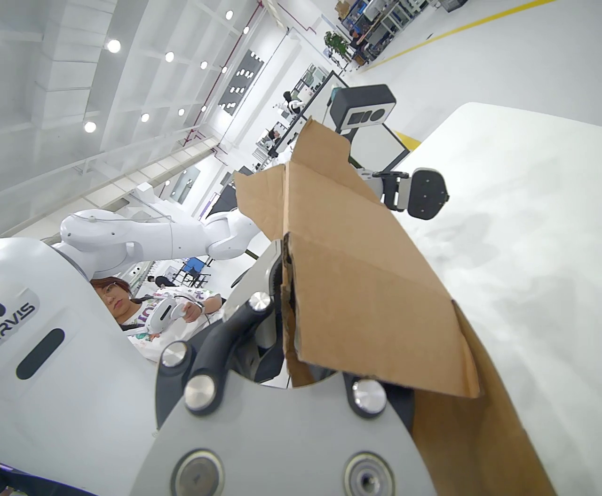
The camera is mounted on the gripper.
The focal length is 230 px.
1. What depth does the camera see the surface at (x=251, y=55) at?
547.4 cm or so.
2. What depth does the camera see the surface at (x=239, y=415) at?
5.3 cm or so.
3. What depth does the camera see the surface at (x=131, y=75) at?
391.8 cm or so.
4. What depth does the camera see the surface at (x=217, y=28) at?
478.4 cm or so.
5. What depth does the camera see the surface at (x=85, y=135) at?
393.7 cm or so.
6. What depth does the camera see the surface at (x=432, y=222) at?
38.1 cm or so.
